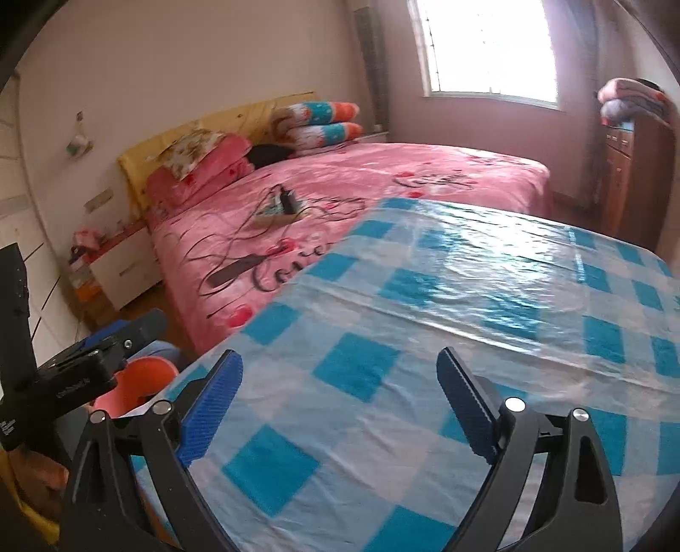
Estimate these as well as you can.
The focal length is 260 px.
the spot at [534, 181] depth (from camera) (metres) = 0.83
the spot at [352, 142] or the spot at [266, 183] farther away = spot at [352, 142]
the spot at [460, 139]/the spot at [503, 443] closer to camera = spot at [503, 443]
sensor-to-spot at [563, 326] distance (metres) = 0.18
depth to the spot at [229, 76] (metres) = 1.57
